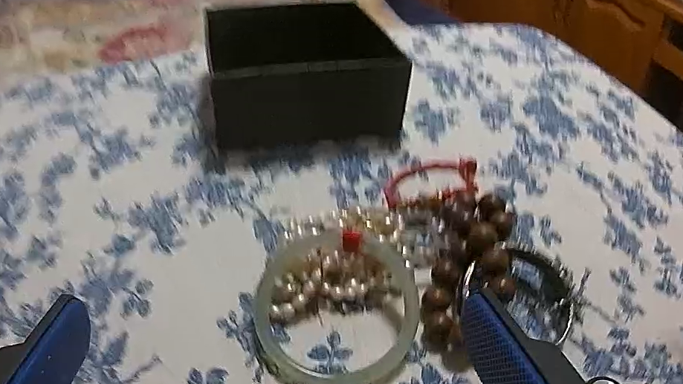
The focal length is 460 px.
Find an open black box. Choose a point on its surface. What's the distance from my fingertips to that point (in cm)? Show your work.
Where the fingertips would meet: pixel (274, 286), depth ≈ 13.1 cm
Open black box: pixel (306, 79), depth ≈ 27.3 cm
Ahead = object depth - fingertip depth = 27.3 - 13.1 = 14.2 cm
Right of the fingertips ≈ 1.9 cm
Down from the fingertips ≈ -8.8 cm
Total distance = sqrt(ahead^2 + right^2 + down^2) = sqrt(14.2^2 + 1.9^2 + (-8.8)^2) = 16.8 cm
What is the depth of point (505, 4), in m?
1.560
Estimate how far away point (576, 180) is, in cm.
27.1
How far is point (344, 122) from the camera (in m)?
0.299
